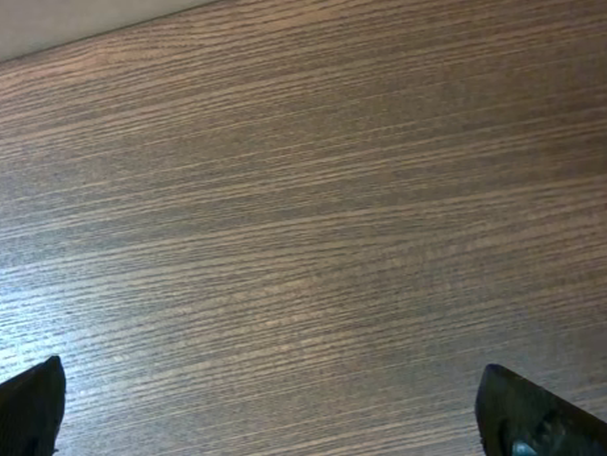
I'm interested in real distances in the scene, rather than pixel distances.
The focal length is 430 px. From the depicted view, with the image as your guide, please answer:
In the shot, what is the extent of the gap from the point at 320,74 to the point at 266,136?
0.041 meters

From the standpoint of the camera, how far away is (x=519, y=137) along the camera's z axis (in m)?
0.210

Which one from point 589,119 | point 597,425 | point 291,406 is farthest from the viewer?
point 589,119

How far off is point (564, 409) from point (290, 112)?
6.56 inches

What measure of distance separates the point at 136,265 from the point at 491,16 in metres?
0.212

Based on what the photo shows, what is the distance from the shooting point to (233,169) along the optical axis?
0.204 m

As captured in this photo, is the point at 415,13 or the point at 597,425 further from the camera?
the point at 415,13

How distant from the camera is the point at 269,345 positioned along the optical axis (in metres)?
0.195

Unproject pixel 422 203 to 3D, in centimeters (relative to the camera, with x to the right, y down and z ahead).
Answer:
(5.5, -1.1, 20.5)

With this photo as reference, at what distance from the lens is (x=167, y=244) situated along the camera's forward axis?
19.8 centimetres

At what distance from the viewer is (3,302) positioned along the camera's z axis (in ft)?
0.632

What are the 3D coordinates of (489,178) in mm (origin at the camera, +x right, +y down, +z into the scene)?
(87, -23, 207)

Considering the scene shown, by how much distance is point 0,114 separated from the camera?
7.98 inches

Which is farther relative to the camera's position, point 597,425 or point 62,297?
point 62,297

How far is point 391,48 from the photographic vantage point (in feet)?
0.699

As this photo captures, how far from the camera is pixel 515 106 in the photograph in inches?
8.34

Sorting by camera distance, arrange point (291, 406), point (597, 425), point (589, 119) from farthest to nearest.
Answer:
point (589, 119)
point (291, 406)
point (597, 425)

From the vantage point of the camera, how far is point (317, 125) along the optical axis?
207 millimetres

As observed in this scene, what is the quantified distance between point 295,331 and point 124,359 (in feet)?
0.264

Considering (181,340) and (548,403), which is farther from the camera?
(181,340)

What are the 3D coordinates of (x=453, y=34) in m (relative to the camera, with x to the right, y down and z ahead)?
(0.073, -0.095, 0.215)

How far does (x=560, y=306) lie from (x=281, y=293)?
127 millimetres
